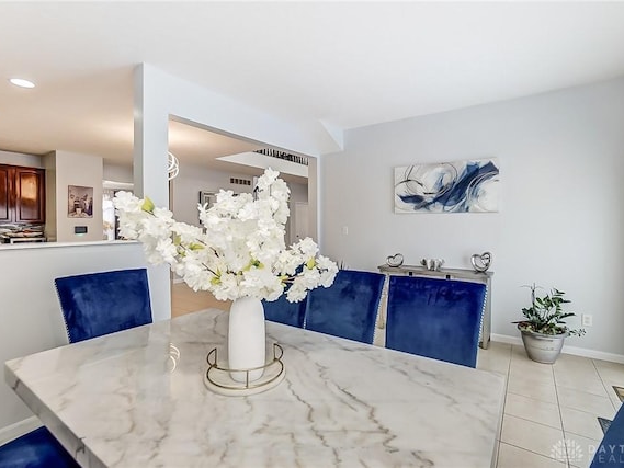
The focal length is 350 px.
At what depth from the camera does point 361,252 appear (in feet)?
14.9

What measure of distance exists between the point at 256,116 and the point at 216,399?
325 centimetres

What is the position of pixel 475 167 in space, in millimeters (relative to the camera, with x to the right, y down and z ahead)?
(1755, -717, 3659)

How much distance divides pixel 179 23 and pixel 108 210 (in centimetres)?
596

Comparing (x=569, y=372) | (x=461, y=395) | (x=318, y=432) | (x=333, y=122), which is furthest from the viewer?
(x=333, y=122)

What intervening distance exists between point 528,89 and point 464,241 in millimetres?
1593

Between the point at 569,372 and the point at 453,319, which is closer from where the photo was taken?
the point at 453,319

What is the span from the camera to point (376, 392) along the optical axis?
1.08 m

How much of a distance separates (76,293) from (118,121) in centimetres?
306

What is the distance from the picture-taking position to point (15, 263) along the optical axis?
2.05 metres

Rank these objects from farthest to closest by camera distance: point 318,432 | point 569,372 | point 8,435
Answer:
point 569,372 → point 8,435 → point 318,432

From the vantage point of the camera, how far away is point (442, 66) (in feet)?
8.99

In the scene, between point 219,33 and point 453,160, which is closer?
point 219,33

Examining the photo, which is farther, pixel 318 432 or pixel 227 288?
pixel 227 288

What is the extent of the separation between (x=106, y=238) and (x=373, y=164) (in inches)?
225

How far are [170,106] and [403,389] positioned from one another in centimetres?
277

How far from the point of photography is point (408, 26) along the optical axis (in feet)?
7.18

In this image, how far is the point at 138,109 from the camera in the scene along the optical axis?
8.88ft

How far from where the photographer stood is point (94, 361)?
1345 millimetres

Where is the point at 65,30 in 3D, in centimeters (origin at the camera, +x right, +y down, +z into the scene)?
(-156, -129, 224)

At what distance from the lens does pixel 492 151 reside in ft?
11.8

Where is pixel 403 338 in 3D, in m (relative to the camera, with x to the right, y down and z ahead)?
(0.45, 0.52, 1.71)

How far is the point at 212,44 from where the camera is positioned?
2417mm
